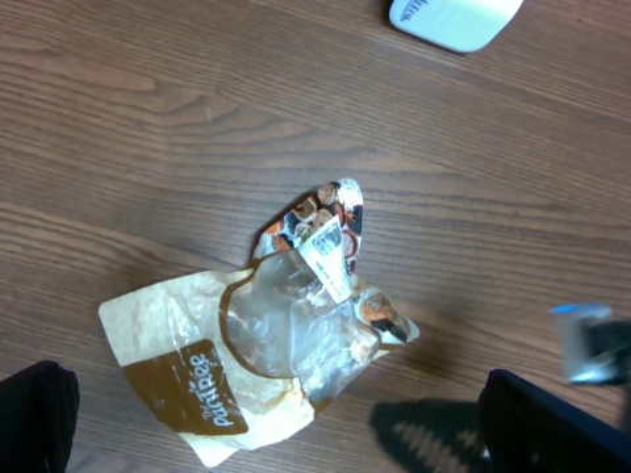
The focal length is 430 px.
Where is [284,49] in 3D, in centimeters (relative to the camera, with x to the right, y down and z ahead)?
(-2.6, -15.5, 35.1)

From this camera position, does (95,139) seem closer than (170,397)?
No

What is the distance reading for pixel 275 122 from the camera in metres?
0.344

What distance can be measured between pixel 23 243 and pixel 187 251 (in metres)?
0.119

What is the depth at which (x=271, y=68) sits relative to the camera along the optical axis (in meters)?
0.347

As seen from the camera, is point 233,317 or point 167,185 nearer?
point 233,317

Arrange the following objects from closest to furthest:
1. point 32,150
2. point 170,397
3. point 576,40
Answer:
point 170,397, point 32,150, point 576,40

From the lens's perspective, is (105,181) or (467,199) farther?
(467,199)

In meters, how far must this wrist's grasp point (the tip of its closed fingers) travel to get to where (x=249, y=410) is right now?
0.193

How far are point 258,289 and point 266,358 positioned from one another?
48 mm

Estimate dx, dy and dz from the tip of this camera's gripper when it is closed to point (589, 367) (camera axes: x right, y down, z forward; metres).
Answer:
(0.145, 0.031, 0.129)

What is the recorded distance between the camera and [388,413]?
34.8cm

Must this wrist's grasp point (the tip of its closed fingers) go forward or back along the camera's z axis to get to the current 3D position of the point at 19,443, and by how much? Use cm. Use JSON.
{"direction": "back", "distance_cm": 1.9}

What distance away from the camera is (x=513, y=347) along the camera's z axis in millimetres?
379

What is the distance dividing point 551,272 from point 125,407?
37.1cm

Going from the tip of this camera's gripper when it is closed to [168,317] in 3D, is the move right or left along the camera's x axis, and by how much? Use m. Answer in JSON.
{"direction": "left", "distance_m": 0.089}

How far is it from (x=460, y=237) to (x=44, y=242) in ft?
1.089

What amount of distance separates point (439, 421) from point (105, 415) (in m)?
0.262

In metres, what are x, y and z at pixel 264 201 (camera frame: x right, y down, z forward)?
(-0.041, -0.028, 0.337)

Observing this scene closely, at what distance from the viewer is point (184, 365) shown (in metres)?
0.269

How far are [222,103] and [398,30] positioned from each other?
16.8cm

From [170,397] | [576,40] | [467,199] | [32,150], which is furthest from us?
[576,40]

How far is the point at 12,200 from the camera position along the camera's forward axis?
29.2cm

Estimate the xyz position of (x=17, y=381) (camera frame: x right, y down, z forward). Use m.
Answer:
(-0.056, 0.027, 0.075)

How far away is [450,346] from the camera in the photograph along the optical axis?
0.365 m

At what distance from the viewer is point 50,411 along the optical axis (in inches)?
3.28

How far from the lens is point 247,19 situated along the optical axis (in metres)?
0.346
